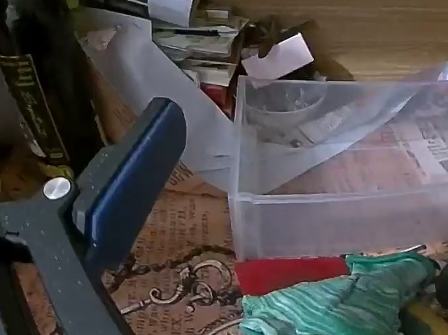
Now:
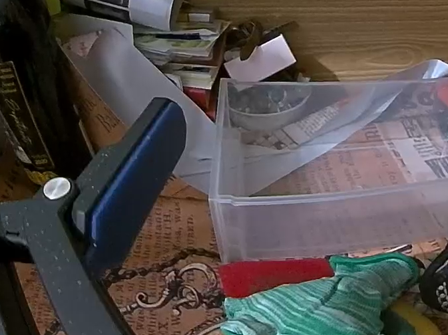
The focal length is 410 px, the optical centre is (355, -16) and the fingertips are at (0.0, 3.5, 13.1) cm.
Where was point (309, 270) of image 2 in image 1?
[325, 269]
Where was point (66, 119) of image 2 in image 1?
[84, 113]
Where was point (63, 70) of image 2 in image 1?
[81, 65]
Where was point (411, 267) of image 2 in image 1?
[426, 267]
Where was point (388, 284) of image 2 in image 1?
[404, 283]
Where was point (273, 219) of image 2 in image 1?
[289, 217]
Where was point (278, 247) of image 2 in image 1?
[293, 245]
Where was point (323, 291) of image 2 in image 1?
[342, 289]
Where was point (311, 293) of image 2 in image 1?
[330, 291]
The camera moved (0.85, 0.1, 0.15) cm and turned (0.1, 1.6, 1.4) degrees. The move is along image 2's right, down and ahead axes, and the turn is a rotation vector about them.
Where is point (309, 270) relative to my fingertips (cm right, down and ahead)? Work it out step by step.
Match in image 1: (325, 269)
Lens distortion: too large to triangulate
Depth ≈ 21.8 cm
Right of the camera ≈ -3.0 cm
Down from the camera ≈ 18.7 cm
Offset = (right, down, depth) - fingertips = (-3.0, 18.7, 21.8) - (0.0, 3.5, 13.1) = (-3.0, 15.2, 8.7) cm
Between the fingers? no
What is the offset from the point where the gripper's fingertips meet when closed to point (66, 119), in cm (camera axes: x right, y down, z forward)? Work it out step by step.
Match in image 1: (84, 113)
Lens distortion: too large to triangulate
Depth ≈ 25.1 cm
Right of the camera ≈ -22.8 cm
Down from the camera ≈ 10.6 cm
Offset = (right, down, depth) - fingertips = (-22.8, 10.6, 25.1) - (0.0, 3.5, 13.1) = (-22.8, 7.1, 12.0) cm
Between the fingers? no
